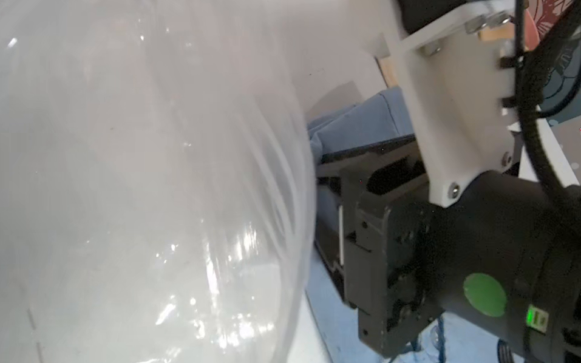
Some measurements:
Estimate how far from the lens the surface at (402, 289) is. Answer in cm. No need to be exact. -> 17
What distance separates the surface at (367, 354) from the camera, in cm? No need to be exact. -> 25
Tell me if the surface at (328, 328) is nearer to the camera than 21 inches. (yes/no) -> yes
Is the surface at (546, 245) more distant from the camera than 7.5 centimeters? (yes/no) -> yes
